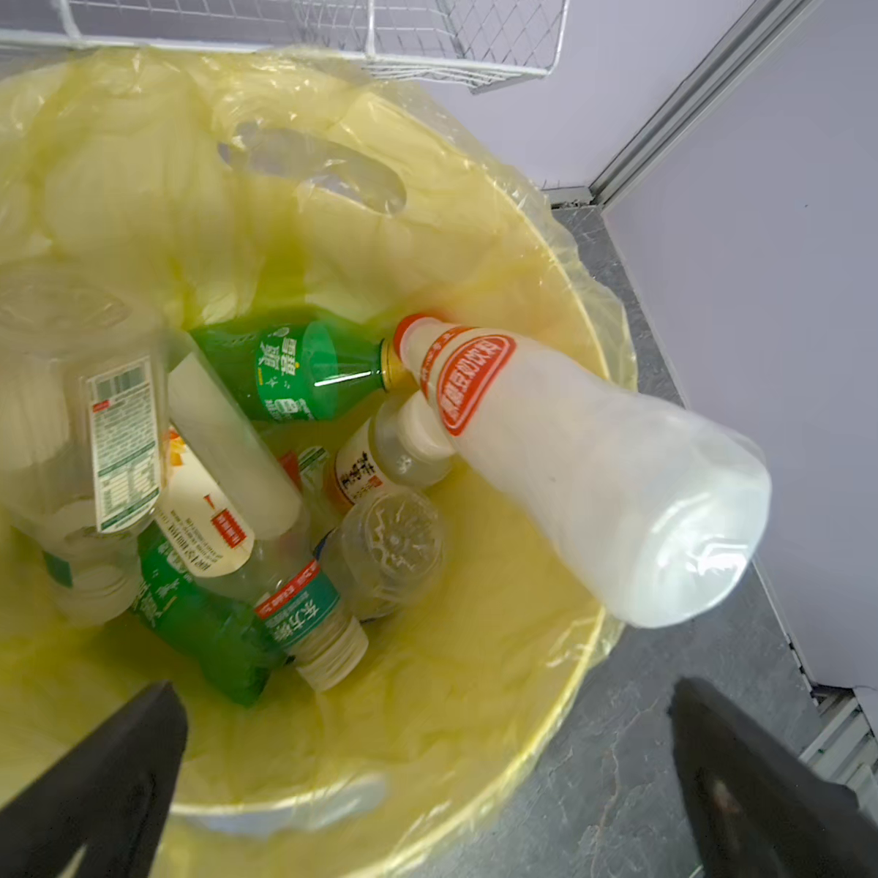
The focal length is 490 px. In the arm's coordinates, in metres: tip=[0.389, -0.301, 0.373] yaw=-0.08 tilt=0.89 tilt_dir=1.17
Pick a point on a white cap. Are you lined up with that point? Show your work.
White cap: pixel (323, 672)
Spot straight below the gripper: (272, 664)
Gap right in the image ≈ 0.025 m
Gap up in the image ≈ -0.004 m
Image right, in the arm's axes = (cos(yaw), sin(yaw)) = (cos(-0.08), sin(-0.08)) = (0.997, -0.080)
Image up, in the arm's axes = (-sin(yaw), cos(yaw)) = (0.080, 0.997)
Move = gap right * image right + gap up * image up = 0.025 * (0.997, -0.080) + (-0.004) * (0.080, 0.997) = (0.025, -0.006) m
New position = tip + move = (0.389, -0.301) + (0.025, -0.006) = (0.414, -0.307) m
Length of the move = sqrt(0.025^2 + (-0.006)^2) = 0.026 m
Lined up (within 0.02 m)? 0.026 >= 0.02, so no
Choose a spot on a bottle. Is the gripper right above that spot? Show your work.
Bottle: pixel (298, 370)
Spot straight below the gripper: (272, 664)
Gap right in the image ≈ -0.004 m
Gap up in the image ≈ 0.155 m
Image right, in the arm's axes = (cos(yaw), sin(yaw)) = (cos(-0.08), sin(-0.08)) = (0.997, -0.080)
Image up, in the arm's axes = (-sin(yaw), cos(yaw)) = (0.080, 0.997)
Move = gap right * image right + gap up * image up = -0.004 * (0.997, -0.080) + 0.155 * (0.080, 0.997) = (0.008, 0.155) m
New position = tip + move = (0.389, -0.301) + (0.008, 0.155) = (0.397, -0.146) m
Length of the move = sqrt(0.008^2 + 0.155^2) = 0.155 m
Lined up (within 0.02 m)? 0.155 >= 0.02, so no
